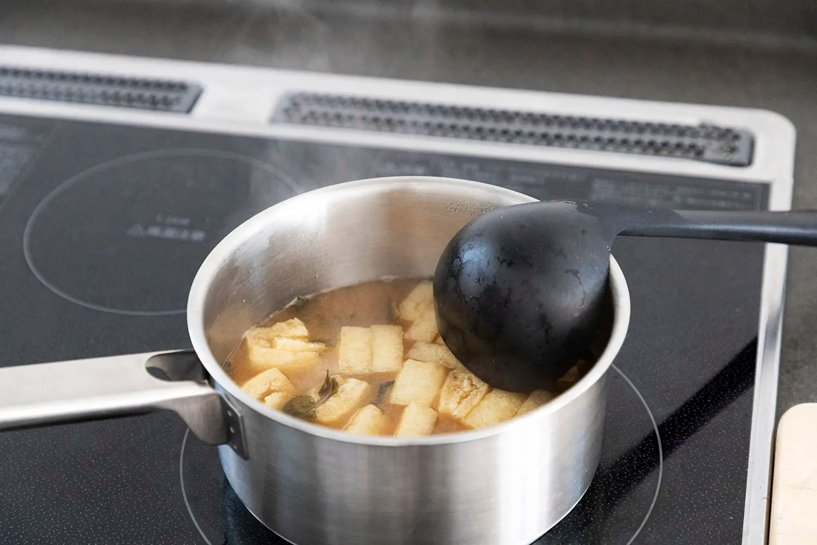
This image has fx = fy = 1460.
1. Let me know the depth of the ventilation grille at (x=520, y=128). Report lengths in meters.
0.772
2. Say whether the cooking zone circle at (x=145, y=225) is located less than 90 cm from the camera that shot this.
yes
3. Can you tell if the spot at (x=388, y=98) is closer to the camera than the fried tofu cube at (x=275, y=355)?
no
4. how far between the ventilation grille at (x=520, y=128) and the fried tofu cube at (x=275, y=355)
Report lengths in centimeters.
22.9
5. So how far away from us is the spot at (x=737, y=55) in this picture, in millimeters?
835
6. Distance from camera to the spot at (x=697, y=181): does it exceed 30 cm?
yes
